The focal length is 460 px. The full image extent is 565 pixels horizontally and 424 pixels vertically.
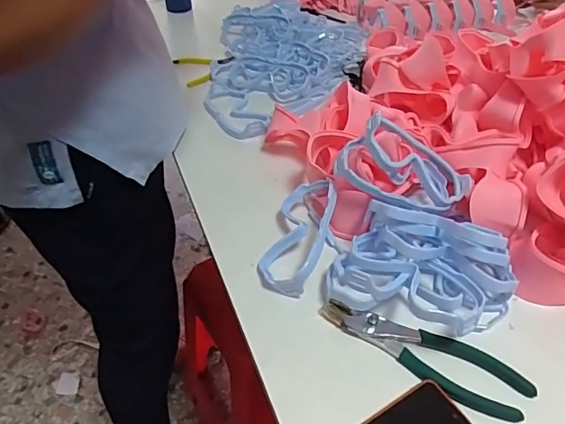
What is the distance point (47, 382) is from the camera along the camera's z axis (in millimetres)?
1271

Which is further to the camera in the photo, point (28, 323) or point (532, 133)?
point (28, 323)

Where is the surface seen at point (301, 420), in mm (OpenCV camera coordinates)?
(18, 189, 417)

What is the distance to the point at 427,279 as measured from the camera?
508mm

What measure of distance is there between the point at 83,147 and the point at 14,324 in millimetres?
1070

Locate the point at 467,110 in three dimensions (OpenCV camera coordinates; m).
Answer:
(0.259, -0.143, 0.631)

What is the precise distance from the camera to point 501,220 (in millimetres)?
507

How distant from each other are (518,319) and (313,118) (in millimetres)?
366

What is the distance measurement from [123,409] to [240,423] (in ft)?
0.895

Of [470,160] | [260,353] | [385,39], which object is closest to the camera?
[260,353]

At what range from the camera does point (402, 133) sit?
1.835 ft

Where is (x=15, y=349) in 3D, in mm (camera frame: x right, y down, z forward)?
(-742, 382, 1329)

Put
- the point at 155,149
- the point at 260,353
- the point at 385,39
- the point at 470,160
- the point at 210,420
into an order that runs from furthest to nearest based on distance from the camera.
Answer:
the point at 210,420
the point at 385,39
the point at 155,149
the point at 470,160
the point at 260,353

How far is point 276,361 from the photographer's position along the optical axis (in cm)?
44.8

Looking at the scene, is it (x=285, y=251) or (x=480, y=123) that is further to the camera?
(x=480, y=123)

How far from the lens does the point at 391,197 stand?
52.1 centimetres

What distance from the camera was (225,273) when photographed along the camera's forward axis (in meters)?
0.509

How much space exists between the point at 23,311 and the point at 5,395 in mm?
268

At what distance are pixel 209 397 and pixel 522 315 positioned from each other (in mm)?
898

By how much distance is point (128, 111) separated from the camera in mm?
595

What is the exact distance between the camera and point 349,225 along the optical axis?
1.829ft

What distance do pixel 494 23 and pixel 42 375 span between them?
1.479 metres
